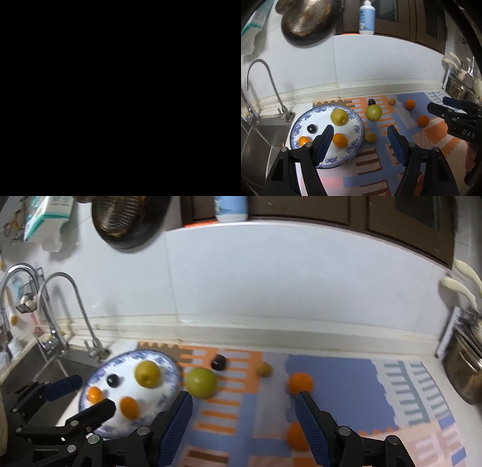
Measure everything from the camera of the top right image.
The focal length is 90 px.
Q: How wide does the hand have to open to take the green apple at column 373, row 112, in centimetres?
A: Looks like 4.8 cm.
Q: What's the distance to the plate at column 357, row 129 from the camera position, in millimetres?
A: About 237 mm.
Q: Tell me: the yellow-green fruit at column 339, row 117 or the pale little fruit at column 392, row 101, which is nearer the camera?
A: The yellow-green fruit.
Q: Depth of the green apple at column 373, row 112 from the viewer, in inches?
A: It's roughly 9.9 in from the lens.
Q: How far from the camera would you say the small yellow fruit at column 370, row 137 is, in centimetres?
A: Roughly 20.3 cm from the viewpoint.
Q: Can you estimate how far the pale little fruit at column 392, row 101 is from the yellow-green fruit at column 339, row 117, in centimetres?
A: They're about 19.9 cm apart.
